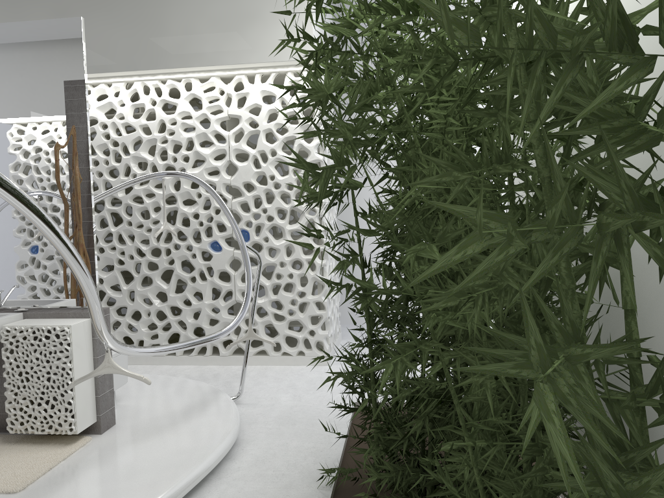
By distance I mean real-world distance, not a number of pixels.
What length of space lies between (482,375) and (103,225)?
290 inches

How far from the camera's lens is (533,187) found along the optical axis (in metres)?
1.08

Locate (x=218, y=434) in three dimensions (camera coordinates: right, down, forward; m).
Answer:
(-0.77, 1.25, 3.89)

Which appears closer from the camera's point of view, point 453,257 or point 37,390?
point 453,257

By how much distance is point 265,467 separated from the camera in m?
3.69

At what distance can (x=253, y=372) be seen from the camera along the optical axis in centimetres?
596

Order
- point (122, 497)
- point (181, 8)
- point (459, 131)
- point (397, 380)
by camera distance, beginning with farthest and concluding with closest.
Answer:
1. point (181, 8)
2. point (122, 497)
3. point (459, 131)
4. point (397, 380)

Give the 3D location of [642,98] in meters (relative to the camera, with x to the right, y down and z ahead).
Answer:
(0.43, -0.21, 0.79)

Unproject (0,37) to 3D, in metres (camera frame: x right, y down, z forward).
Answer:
(-2.30, -1.46, 3.98)

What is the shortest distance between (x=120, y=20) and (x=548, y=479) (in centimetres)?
589

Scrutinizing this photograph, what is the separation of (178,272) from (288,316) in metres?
1.30

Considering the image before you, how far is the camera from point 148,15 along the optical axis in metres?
5.73

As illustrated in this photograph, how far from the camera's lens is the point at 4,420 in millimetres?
4023

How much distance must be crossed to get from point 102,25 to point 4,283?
119 inches

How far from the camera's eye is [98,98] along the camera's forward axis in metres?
7.02

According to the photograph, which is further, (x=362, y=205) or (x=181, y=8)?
(x=362, y=205)

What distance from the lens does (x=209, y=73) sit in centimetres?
605

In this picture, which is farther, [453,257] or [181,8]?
[181,8]

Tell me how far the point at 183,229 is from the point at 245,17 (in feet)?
7.47

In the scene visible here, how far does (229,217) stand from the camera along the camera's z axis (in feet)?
16.7

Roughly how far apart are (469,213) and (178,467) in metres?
3.23

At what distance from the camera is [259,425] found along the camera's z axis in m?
4.44

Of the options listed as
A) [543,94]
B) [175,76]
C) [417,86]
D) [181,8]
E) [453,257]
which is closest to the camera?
[453,257]
